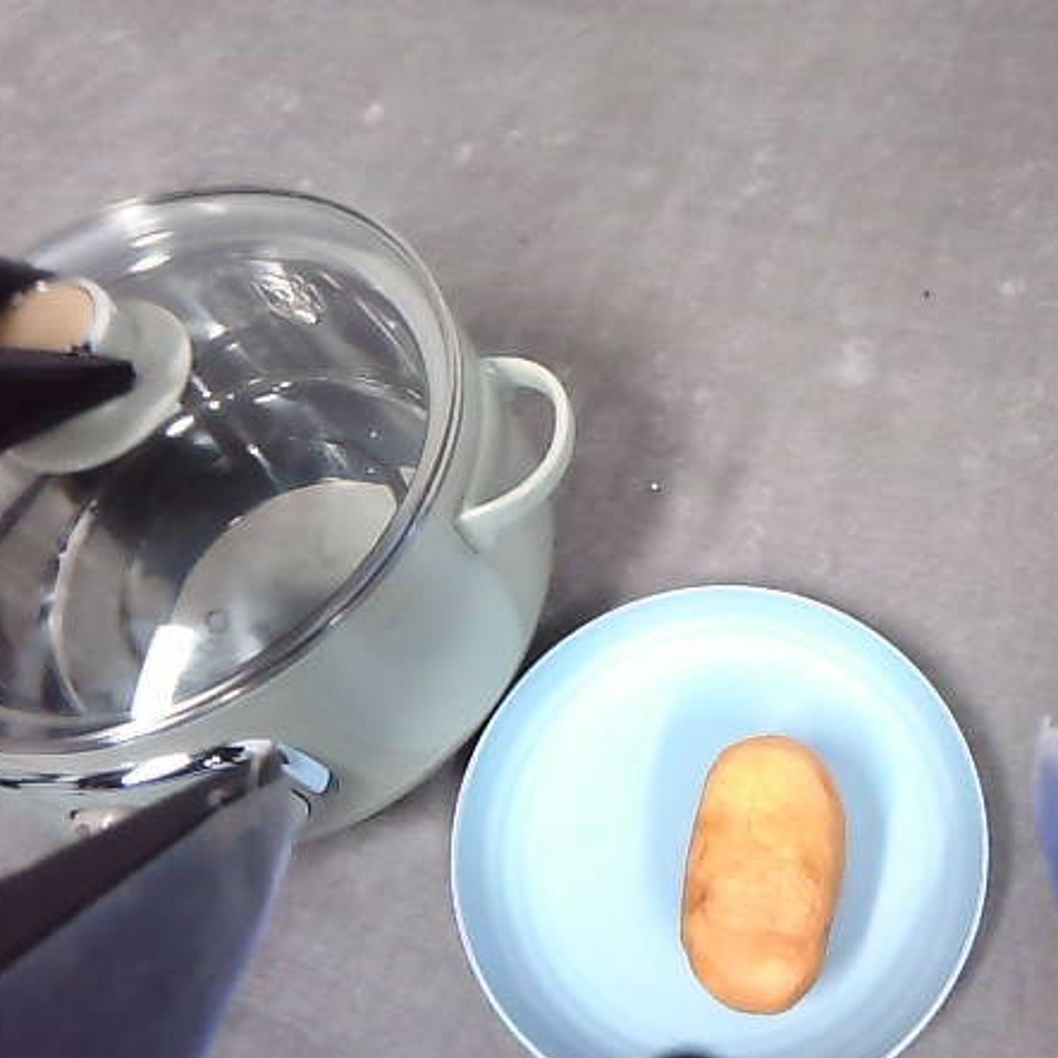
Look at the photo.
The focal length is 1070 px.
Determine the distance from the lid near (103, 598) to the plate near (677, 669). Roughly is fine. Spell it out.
Ten inches
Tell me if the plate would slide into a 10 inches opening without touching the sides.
Yes
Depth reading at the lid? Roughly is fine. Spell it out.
Nineteen inches
